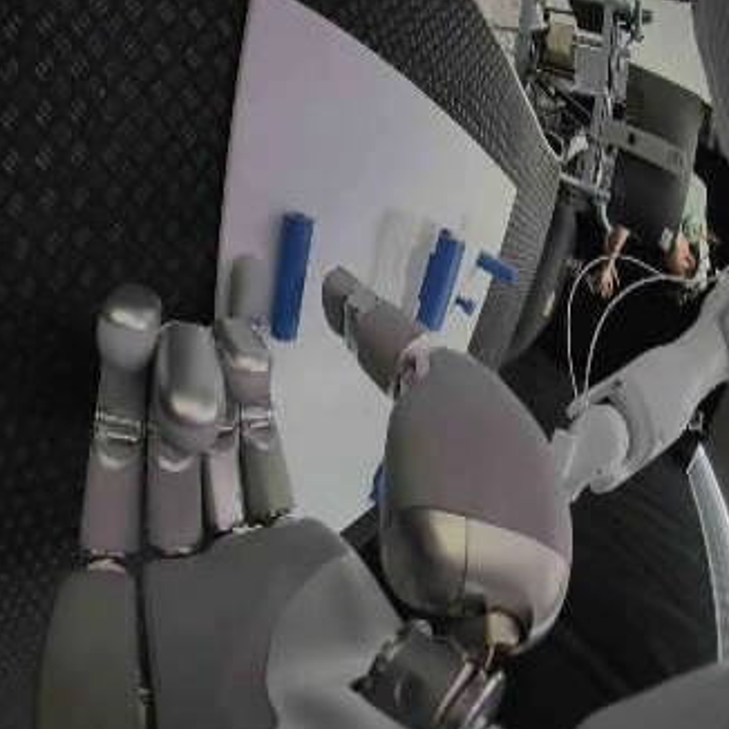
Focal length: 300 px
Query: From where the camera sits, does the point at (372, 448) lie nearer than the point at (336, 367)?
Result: Nope
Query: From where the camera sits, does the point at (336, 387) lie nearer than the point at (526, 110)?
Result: Yep
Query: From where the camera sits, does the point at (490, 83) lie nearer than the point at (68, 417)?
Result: Nope
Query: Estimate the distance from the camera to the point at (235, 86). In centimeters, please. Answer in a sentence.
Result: The camera is separated from the point at (235, 86) by 8.9 cm.
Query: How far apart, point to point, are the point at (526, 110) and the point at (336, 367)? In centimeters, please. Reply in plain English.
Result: Straight-line distance, the point at (526, 110) to the point at (336, 367): 37.6 cm.
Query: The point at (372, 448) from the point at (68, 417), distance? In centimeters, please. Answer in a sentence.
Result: The point at (68, 417) lies at a distance from the point at (372, 448) of about 27.8 cm.
